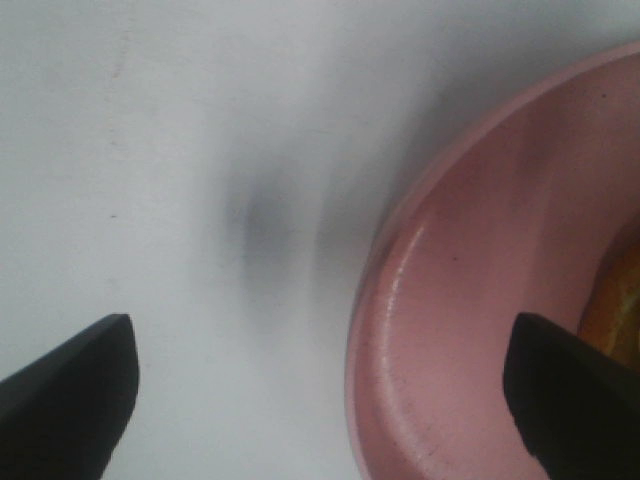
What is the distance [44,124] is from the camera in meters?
0.166

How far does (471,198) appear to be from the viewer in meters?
0.174

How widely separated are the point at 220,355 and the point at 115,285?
0.153 feet

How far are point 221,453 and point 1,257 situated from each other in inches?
4.35

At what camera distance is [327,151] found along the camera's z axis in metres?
0.175

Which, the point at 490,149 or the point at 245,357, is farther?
the point at 245,357

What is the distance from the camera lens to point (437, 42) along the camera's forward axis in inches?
6.68

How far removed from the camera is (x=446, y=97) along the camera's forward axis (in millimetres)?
174

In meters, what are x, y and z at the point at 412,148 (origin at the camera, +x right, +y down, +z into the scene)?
(0.033, -0.026, 0.177)

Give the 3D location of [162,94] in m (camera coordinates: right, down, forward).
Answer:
(-0.052, -0.042, 0.167)

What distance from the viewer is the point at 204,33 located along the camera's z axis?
163 millimetres

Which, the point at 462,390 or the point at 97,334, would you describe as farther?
the point at 462,390

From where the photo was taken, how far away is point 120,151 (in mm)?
170

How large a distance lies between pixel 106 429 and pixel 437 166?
127 mm

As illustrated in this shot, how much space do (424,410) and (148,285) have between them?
11.5 cm

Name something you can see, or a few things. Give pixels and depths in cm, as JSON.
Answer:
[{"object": "burger", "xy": [615, 309], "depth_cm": 18.0}, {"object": "pink plate", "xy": [469, 301], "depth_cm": 18.4}]

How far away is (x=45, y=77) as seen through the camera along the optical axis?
163 mm

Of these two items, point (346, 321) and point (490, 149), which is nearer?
point (490, 149)
